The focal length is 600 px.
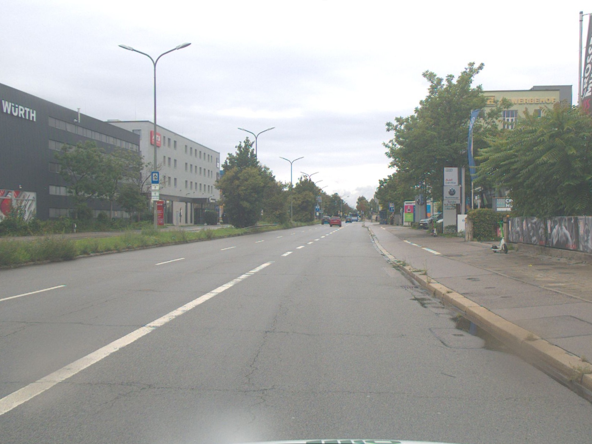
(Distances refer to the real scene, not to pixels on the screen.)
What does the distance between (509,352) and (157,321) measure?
5394 mm

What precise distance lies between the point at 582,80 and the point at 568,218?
17.3ft

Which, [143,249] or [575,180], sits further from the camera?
[143,249]

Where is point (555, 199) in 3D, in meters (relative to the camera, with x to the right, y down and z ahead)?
(8.07, -0.65, 18.26)

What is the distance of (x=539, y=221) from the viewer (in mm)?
20426

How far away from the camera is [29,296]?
12483 millimetres

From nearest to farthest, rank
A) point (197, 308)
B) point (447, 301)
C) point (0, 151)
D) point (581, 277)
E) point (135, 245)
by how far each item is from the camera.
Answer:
1. point (197, 308)
2. point (447, 301)
3. point (581, 277)
4. point (135, 245)
5. point (0, 151)

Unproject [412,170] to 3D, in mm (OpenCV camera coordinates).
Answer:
(8879, -3774, 45203)

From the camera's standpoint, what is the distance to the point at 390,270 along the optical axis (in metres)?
19.9

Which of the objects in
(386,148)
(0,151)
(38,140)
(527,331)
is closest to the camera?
(527,331)

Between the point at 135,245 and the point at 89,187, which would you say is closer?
the point at 135,245

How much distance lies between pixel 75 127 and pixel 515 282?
6098cm

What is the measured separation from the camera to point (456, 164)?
138ft

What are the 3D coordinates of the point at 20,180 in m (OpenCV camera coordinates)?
(-25.16, -3.62, 55.86)

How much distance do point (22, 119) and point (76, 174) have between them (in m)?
6.86

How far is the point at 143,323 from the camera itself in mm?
9601

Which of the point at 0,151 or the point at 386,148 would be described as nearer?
the point at 386,148

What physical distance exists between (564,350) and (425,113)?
122 ft

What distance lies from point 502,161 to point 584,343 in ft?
50.0

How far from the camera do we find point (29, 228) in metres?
50.0

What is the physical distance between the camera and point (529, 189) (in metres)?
20.4

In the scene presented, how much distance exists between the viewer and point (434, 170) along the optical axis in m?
49.4

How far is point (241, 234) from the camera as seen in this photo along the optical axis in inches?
1967
